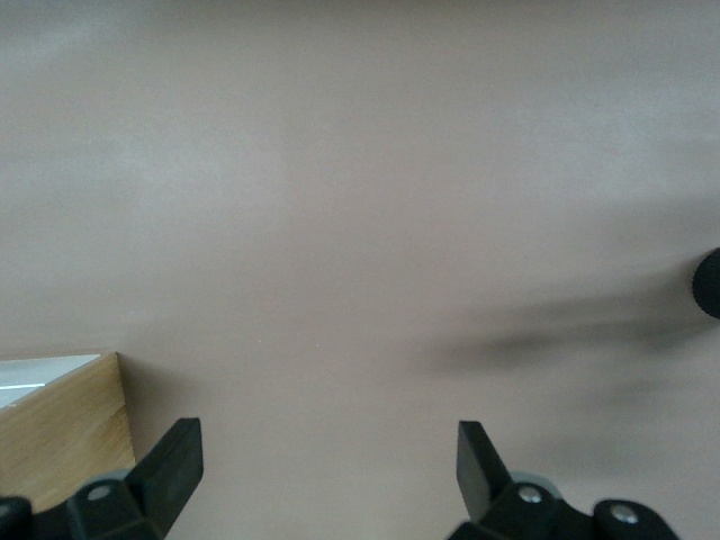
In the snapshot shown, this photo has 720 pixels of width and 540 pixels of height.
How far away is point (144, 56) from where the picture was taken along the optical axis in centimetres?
49.5

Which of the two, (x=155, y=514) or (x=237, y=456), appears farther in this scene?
(x=237, y=456)

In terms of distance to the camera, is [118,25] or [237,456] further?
[237,456]

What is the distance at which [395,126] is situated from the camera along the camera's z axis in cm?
50.0

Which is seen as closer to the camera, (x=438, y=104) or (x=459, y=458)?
(x=459, y=458)

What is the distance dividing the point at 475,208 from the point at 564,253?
0.398 ft

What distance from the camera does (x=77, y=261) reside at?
543mm

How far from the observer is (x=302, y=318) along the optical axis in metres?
0.544

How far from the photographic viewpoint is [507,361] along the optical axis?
54.6 cm

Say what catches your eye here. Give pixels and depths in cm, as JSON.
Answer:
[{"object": "cabinet", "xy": [56, 422], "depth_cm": 45.6}]

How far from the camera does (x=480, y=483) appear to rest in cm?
12.2

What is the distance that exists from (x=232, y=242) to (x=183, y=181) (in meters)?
0.091

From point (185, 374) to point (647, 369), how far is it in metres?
0.590

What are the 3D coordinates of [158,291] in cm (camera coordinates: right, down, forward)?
(-25.8, 2.5, 54.6)

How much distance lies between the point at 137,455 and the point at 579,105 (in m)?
0.709

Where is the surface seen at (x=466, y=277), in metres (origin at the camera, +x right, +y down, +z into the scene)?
(0.125, 0.007, 0.529)

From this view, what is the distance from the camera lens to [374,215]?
20.43 inches

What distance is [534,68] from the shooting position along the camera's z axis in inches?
19.10
